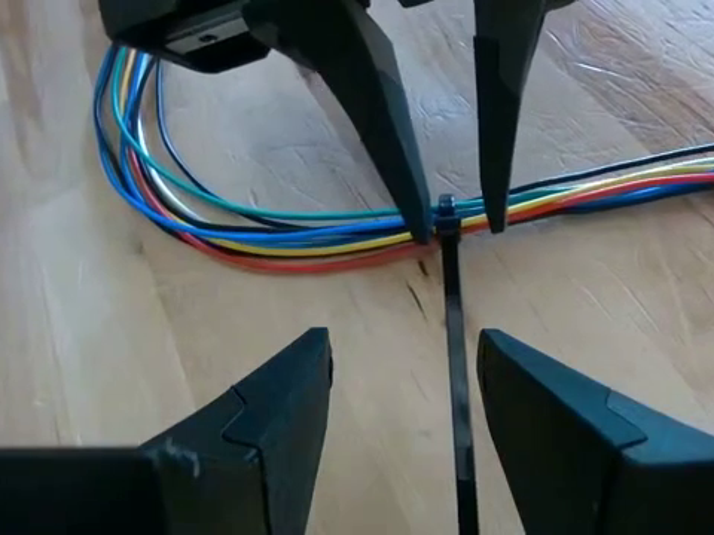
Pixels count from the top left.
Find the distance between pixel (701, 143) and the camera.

16.1 centimeters or so.

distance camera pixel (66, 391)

Its depth is about 17.1 centimeters.

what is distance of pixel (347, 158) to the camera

18.9 centimeters.

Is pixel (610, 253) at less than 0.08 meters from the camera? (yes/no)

no

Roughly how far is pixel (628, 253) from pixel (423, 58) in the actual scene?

Close to 11.4 centimeters.

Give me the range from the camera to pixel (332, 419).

It's about 14.9 centimeters away.

